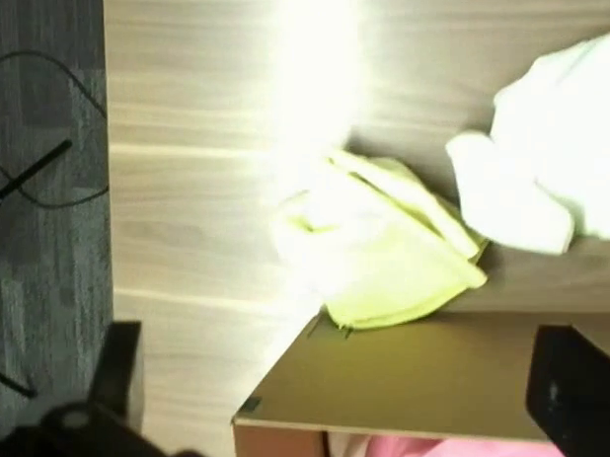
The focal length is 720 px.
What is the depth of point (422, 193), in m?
0.63
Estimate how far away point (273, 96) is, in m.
0.72
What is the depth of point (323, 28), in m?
0.69
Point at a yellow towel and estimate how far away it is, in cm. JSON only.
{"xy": [372, 238], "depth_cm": 67.3}
